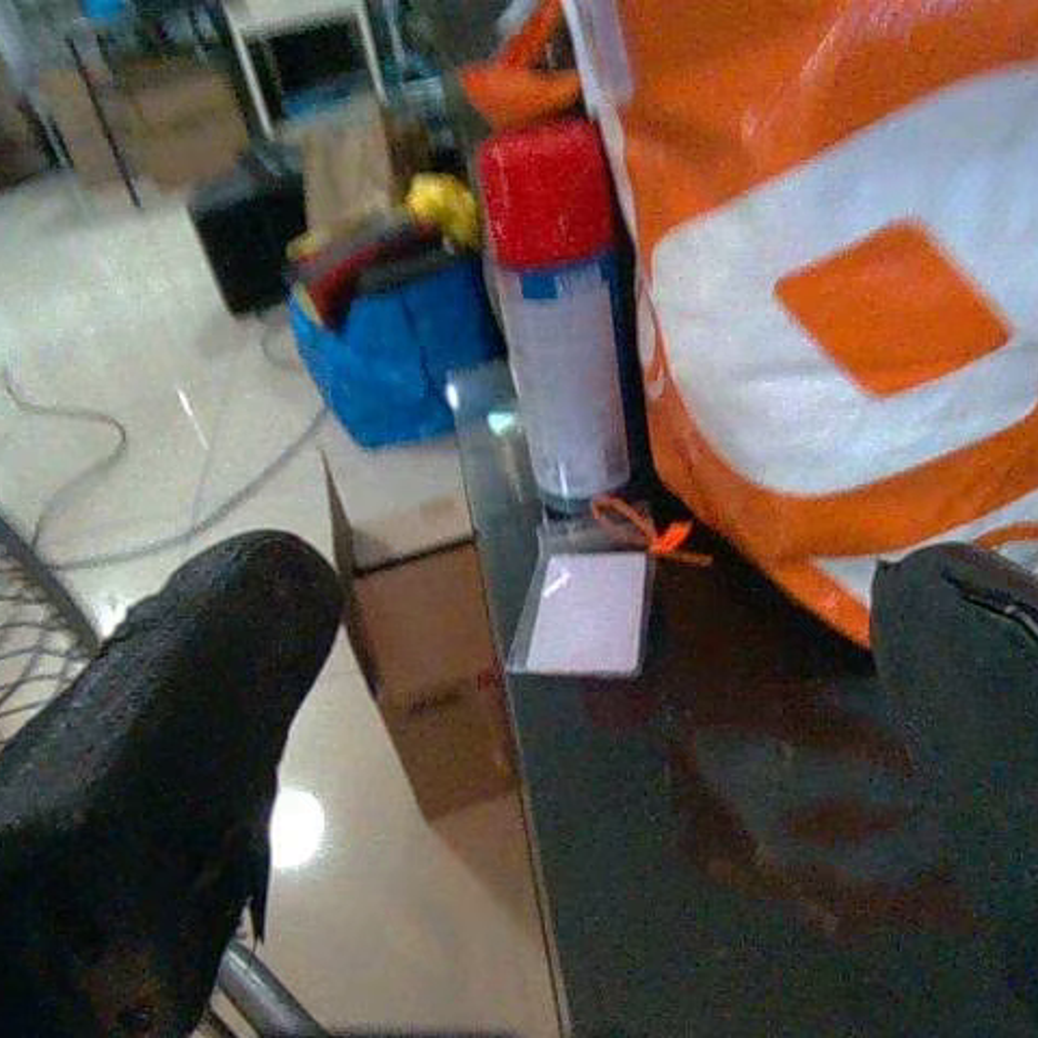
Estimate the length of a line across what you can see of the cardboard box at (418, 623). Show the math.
True span ≈ 33.6 cm
Endpoints: (396, 517), (456, 807)
Apparent span = √((456 − 396)² + (807 − 517)²) = 296 px
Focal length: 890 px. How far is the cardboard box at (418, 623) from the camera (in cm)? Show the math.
Distance = focal length × true span / apparent span = 890 × 33.6 / 296 = 101.0 cm
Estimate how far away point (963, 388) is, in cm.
29.9
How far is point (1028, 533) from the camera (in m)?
0.34
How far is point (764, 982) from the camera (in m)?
0.29
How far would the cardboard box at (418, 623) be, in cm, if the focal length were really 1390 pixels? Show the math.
Distance = focal length × true span / apparent span = 1390 × 33.6 / 296 = 157.8 cm
